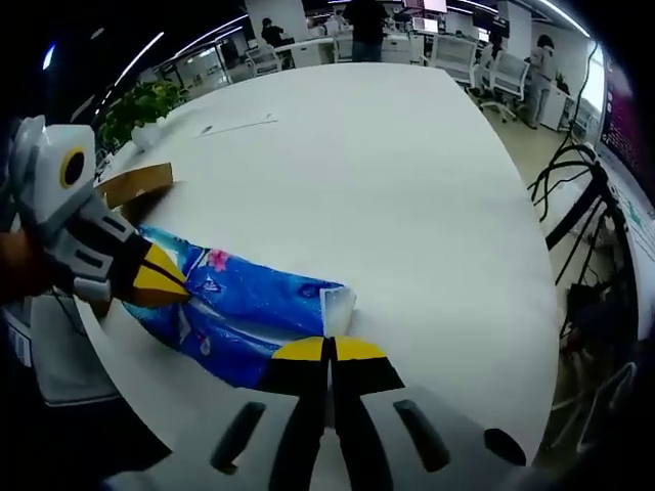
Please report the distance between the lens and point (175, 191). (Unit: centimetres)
roughly 32.4 centimetres
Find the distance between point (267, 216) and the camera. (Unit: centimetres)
roughly 24.0 centimetres
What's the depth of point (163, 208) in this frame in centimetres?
roughly 30.6 centimetres
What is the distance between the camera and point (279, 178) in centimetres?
roughly 27.5 centimetres
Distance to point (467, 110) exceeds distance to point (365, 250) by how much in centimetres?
roughly 13.9 centimetres
